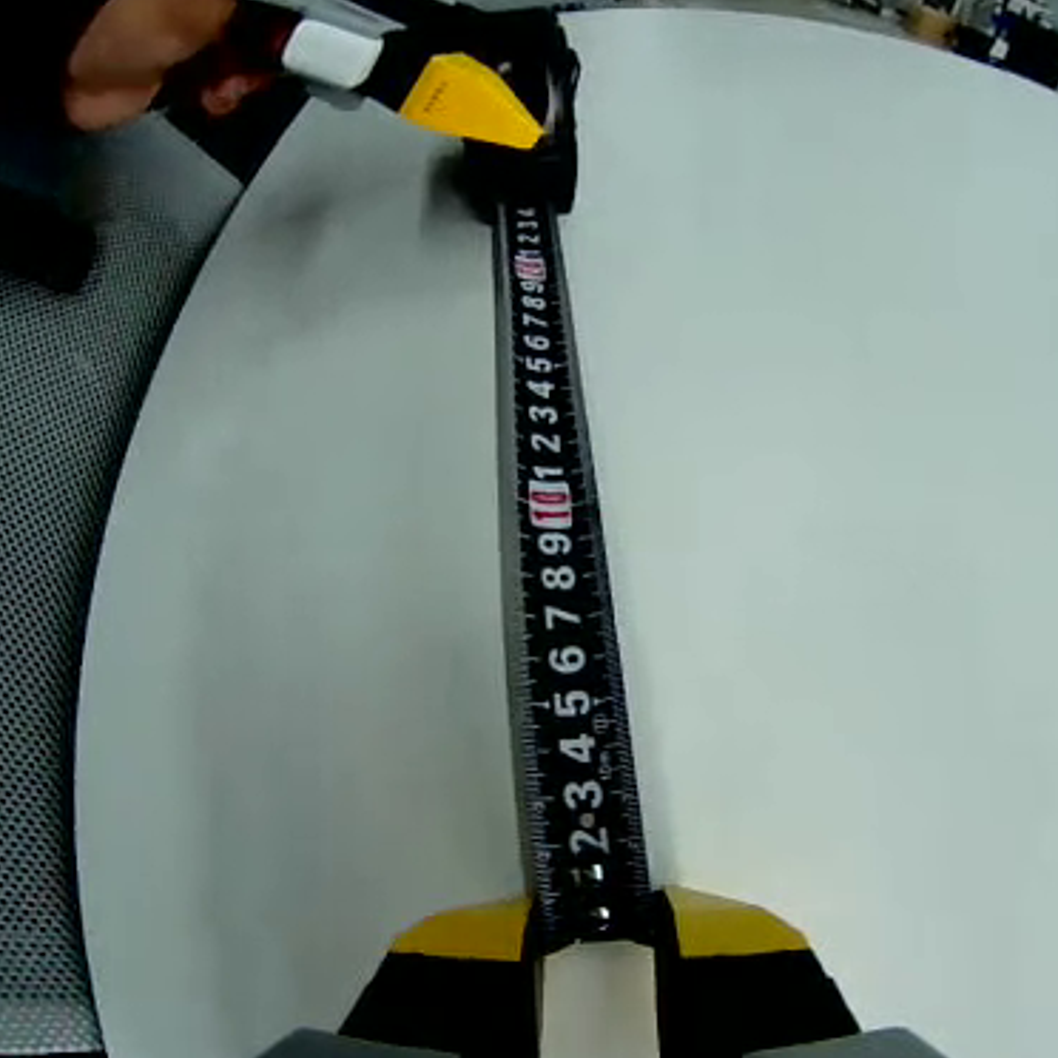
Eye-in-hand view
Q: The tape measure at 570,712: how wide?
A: approximately 0.9 in
